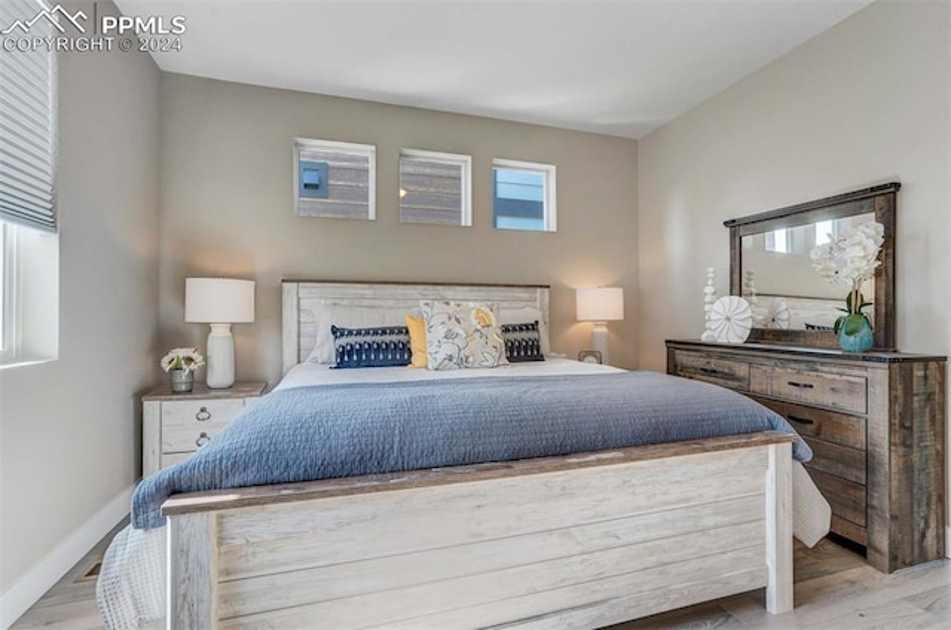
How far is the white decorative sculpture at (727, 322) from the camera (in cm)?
277.5
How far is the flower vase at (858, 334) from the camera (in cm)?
211.1
